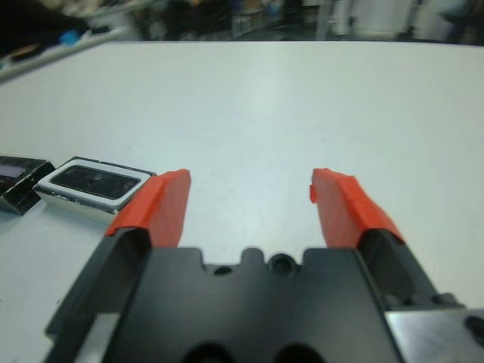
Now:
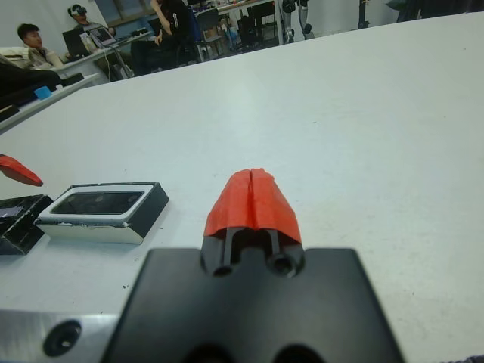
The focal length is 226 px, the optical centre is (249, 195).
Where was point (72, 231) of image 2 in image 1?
[66, 204]
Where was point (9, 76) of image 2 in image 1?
[37, 18]
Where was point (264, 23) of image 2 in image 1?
[306, 4]
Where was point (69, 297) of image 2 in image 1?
[54, 270]
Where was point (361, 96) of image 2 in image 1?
[379, 121]
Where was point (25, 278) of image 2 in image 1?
[17, 240]
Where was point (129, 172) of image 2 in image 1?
[133, 151]
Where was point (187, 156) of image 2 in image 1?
[192, 147]
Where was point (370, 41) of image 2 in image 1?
[406, 58]
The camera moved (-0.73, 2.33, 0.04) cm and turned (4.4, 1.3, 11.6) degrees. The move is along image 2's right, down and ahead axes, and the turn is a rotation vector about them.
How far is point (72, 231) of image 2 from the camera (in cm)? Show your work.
In image 1: (66, 204)
Lens distortion: small
With the camera's turn undone = (66, 204) rotated by (-4.4, -1.3, -11.6) degrees = (63, 260)
Disparity in y = 260 - 231 = 29 px
Pixels from centre = 260 - 195 = 65 px
Depth = (focal length * move down - pixels from centre * move ahead) / disparity = (226 * 2.33 - 65 * 0.04) / 29 = (526.58 - 2.6) / 29 = 523.98 / 29 = 18.1 cm
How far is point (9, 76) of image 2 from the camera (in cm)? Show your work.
In image 1: (37, 18)
Lens distortion: too large to triangulate
Depth by eye ~ 74.6 cm
